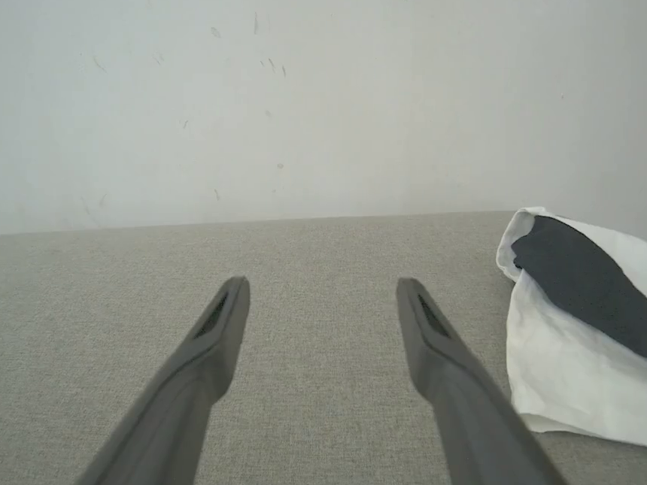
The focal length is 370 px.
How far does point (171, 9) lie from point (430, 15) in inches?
15.20

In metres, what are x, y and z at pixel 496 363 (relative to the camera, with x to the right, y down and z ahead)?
(0.124, 0.087, 0.264)

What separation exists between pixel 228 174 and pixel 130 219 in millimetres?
230

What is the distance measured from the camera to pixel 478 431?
2.51 inches

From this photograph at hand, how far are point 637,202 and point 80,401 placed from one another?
0.860 m

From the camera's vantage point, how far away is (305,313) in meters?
0.319

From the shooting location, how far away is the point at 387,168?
0.649m

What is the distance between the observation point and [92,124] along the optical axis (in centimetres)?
63.7

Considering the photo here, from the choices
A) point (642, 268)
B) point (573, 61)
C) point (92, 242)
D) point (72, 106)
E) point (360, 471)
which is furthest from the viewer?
point (72, 106)

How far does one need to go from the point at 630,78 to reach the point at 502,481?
733 mm

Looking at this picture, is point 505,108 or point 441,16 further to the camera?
point 505,108

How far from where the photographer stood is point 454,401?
0.232 feet

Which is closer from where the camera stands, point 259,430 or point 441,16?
point 259,430

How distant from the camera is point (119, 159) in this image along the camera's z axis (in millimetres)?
666

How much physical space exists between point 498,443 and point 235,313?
63 millimetres

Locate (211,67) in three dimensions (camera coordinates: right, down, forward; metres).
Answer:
(-0.179, -0.278, 0.582)

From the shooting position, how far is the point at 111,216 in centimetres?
72.6

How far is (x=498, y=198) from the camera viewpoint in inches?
26.14

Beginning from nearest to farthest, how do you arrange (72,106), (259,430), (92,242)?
(259,430) → (92,242) → (72,106)

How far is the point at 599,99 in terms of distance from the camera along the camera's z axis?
573 millimetres

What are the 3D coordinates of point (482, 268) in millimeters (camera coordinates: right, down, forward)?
(162, 27, 376)

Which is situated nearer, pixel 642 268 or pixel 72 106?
pixel 642 268

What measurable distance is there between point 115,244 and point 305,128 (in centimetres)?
33.9
